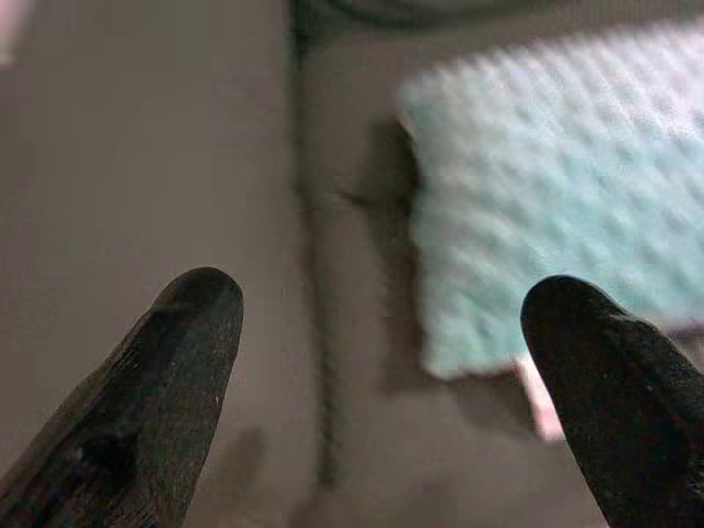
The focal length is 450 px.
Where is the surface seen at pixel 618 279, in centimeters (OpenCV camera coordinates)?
(12.0, 0.7, 20.3)

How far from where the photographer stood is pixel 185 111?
28.8 cm

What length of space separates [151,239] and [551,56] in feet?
0.805

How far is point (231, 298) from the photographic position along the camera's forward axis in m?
0.097

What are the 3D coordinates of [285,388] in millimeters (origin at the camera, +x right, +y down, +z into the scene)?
(-39, 69, 248)

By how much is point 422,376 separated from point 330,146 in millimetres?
219

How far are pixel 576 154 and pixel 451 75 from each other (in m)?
0.101

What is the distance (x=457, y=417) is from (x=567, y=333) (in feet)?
0.616

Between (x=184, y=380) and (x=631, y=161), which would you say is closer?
(x=184, y=380)

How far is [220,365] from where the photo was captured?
0.297 feet

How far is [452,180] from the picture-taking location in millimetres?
241

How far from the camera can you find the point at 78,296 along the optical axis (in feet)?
0.662

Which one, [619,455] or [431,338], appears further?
[431,338]

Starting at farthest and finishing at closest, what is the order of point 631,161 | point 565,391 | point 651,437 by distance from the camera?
1. point 631,161
2. point 565,391
3. point 651,437

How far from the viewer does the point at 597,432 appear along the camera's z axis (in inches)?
3.02

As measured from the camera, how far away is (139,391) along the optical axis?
0.062 meters

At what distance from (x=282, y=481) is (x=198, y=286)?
0.188m

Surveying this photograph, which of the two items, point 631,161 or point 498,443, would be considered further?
point 498,443

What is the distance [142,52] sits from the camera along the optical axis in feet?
0.963

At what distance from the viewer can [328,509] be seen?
0.899ft

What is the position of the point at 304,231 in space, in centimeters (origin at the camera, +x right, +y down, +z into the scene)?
(-4.0, -2.6, 33.9)

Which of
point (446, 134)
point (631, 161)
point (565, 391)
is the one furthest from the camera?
point (446, 134)
